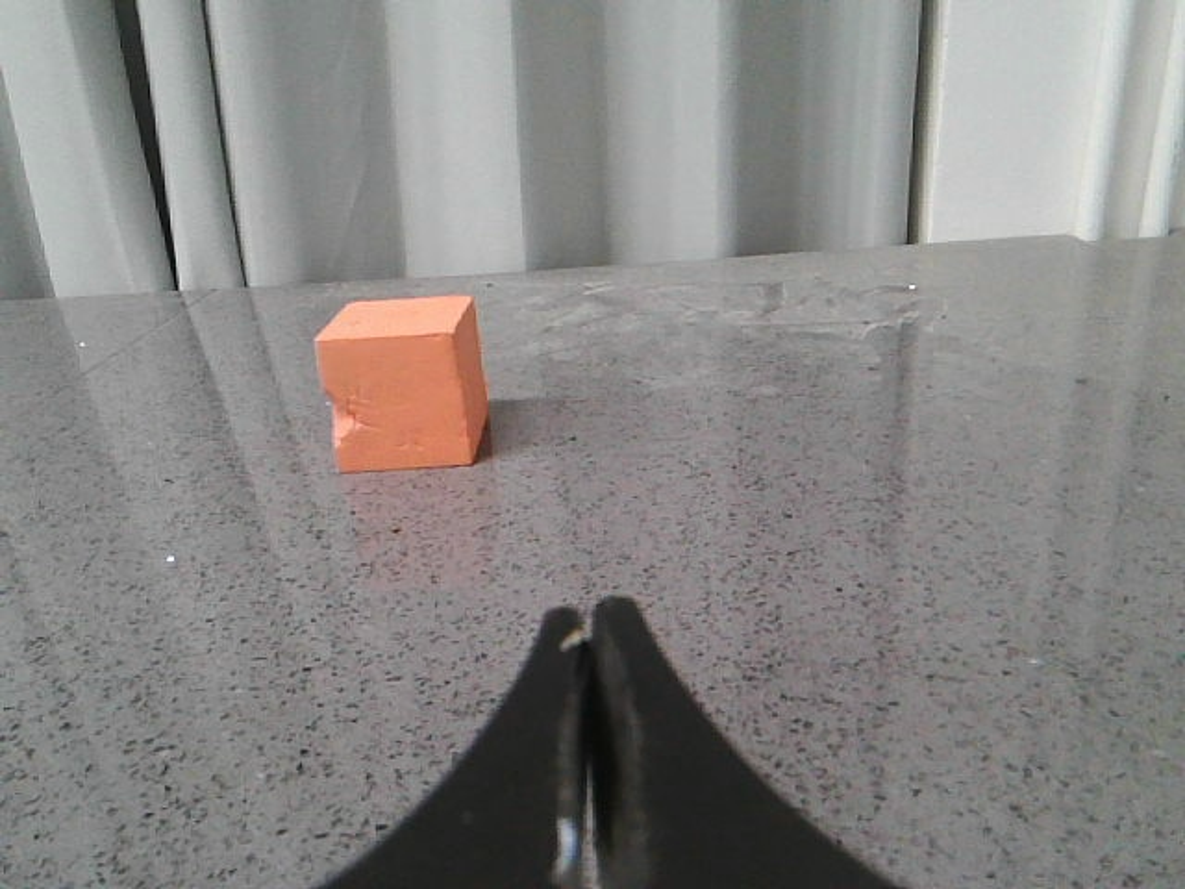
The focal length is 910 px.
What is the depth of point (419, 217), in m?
0.731
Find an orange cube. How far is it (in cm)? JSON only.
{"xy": [402, 384], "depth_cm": 38.5}
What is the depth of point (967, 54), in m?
0.649
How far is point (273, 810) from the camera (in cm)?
22.3
